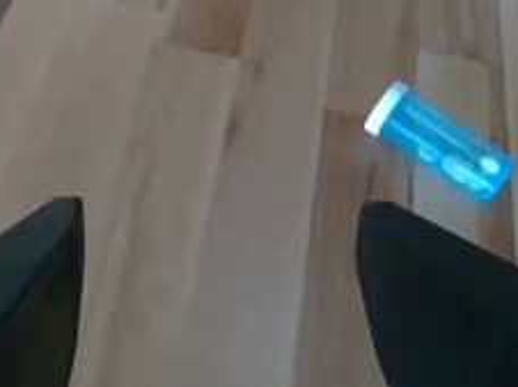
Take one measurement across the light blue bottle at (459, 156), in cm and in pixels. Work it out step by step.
True span ≈ 6.4 cm
Opposite edges: (379, 104), (503, 186)
Span in pixels = √((503 − 379)² + (186 − 104)²) = 149 px
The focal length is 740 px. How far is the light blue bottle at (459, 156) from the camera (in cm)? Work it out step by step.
Distance = focal length × true span ÷ span in pixels = 740 × 6.4 ÷ 149 = 31.8 cm
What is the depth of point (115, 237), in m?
0.31
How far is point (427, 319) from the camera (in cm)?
8.5
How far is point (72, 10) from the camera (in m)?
0.39
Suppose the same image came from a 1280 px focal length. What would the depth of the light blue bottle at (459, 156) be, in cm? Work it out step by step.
Distance = focal length × true span ÷ span in pixels = 1280 × 6.4 ÷ 149 = 55.0 cm
